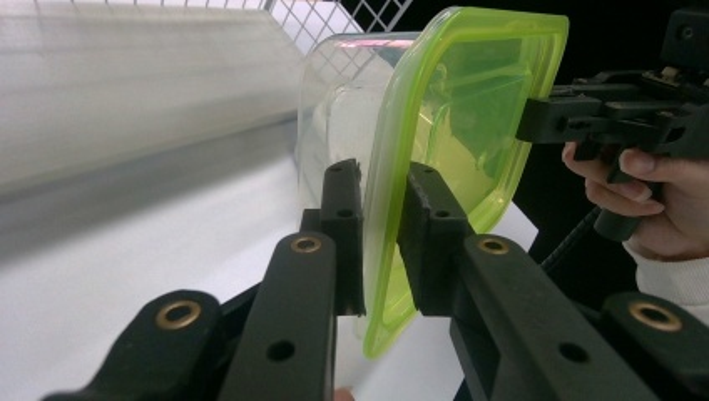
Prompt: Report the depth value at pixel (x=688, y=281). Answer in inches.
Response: ~10.1 inches

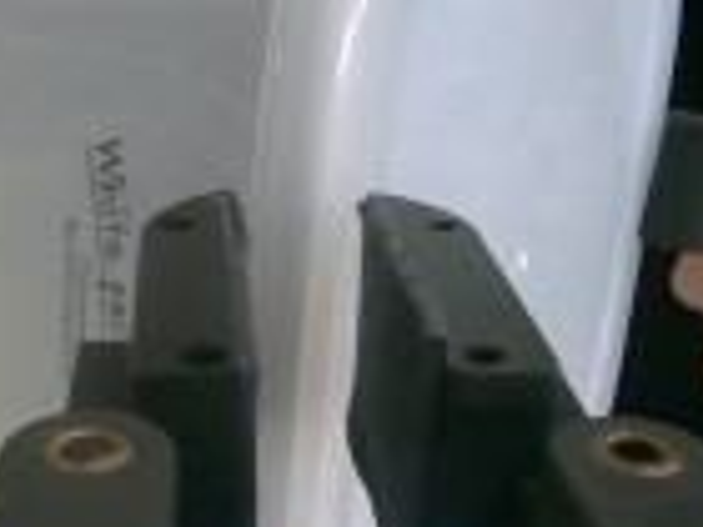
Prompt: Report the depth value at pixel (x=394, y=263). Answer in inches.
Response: ~3.7 inches

